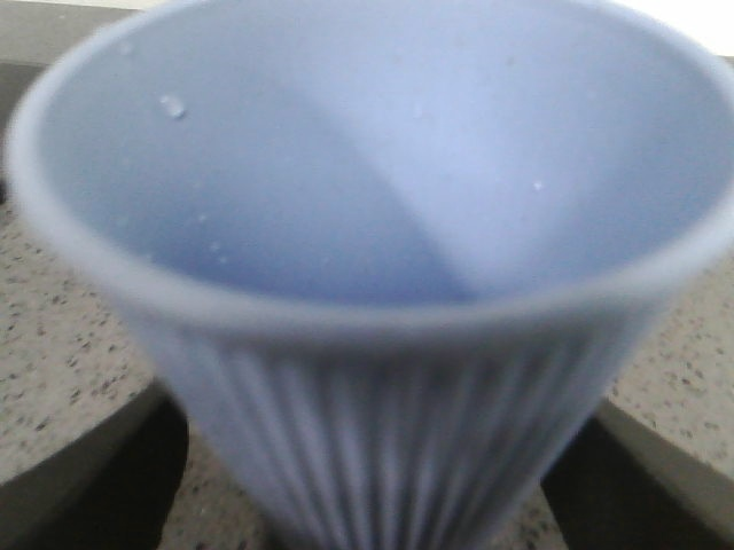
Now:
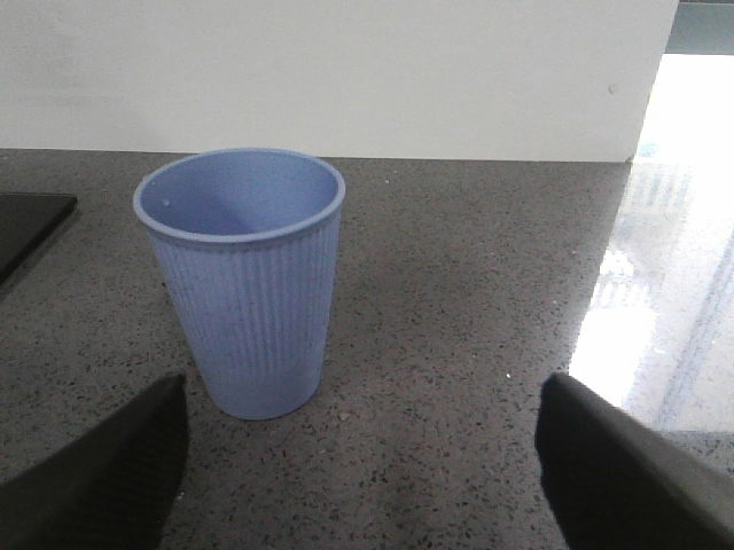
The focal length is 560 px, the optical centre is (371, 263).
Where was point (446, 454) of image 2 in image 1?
out of view
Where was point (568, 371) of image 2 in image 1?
out of view
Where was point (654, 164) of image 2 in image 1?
out of view
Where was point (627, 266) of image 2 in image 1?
out of view
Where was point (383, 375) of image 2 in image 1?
hidden
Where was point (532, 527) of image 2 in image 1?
out of view
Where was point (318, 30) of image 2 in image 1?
out of view
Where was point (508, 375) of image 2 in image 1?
out of view
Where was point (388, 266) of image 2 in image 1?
hidden
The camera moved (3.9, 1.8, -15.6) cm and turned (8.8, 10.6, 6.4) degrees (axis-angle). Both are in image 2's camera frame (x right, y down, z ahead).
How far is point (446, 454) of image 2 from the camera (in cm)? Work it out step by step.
Same point in image 1: out of view, so can't triangulate
Depth by eye ≈ 24.9 cm
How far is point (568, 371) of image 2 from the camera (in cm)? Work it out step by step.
Same point in image 1: out of view, so can't triangulate
Depth by eye ≈ 29.3 cm
